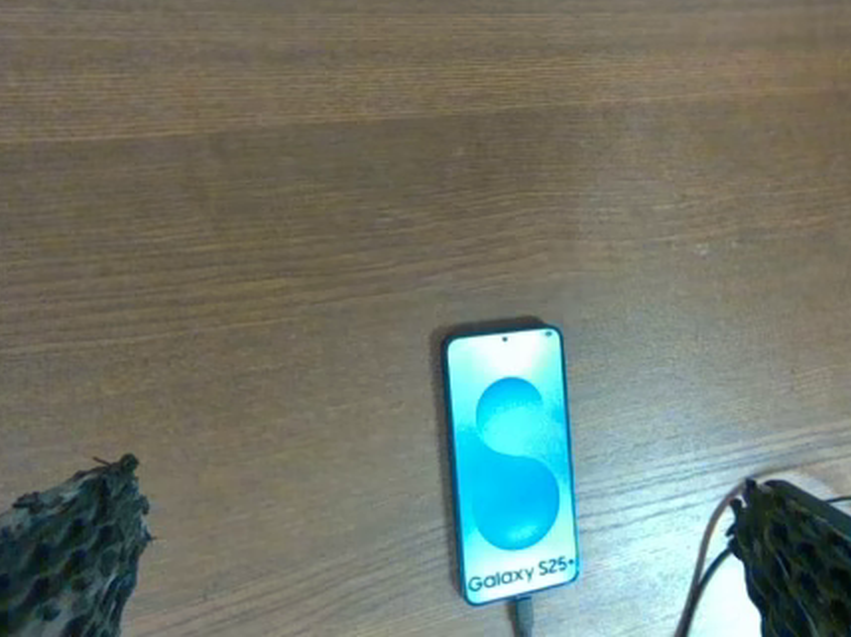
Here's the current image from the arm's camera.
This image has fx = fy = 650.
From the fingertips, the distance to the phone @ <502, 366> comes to 0.284 m.
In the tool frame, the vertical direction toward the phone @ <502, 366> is down.
